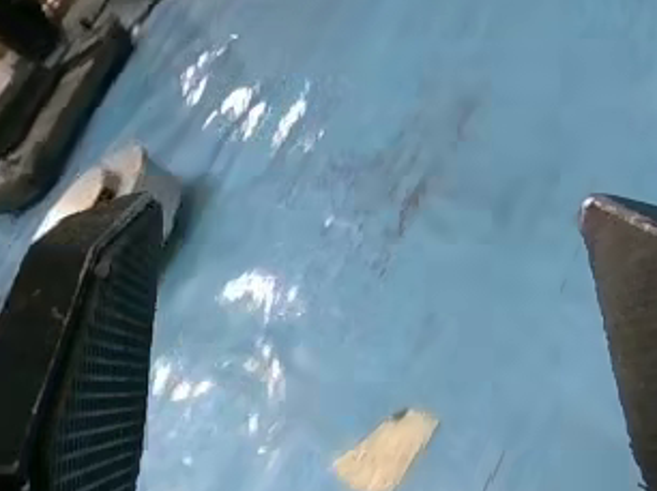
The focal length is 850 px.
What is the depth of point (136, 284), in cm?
8.9
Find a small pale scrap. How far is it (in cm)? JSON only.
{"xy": [374, 468], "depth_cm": 20.2}
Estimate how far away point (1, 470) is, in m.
0.06
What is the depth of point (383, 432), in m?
0.21
